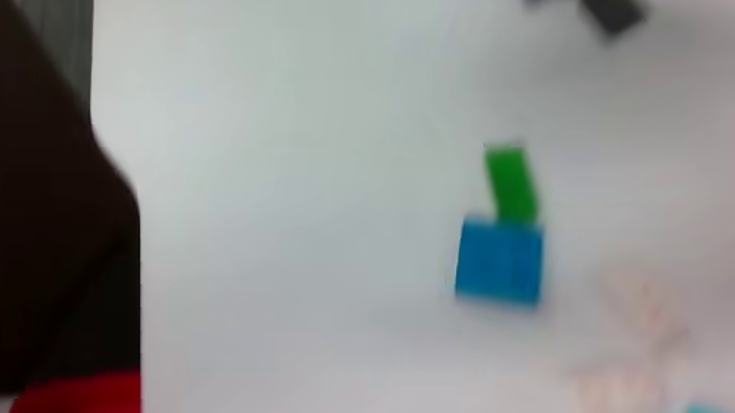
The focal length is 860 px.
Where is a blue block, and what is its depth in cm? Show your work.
Pixel: (501, 256)
Endpoints: (459, 258), (540, 266)
Size in the image = sqrt((540 - 459)^2 + (266 - 258)^2) = 81 px
Actual size: about 3.0 cm
Depth = focal length * actual size / size in the image = 860 * 3.0 / 81 = 31.9 cm
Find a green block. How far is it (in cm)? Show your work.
Pixel: (508, 166)
Endpoints: (503, 145), (521, 222)
Size in the image = sqrt((521 - 503)^2 + (222 - 145)^2) = 79 px
Actual size: about 3.4 cm
Depth = focal length * actual size / size in the image = 860 * 3.4 / 79 = 37.0 cm
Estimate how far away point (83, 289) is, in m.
1.088
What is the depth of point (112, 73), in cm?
42.3
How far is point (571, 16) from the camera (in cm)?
40.1
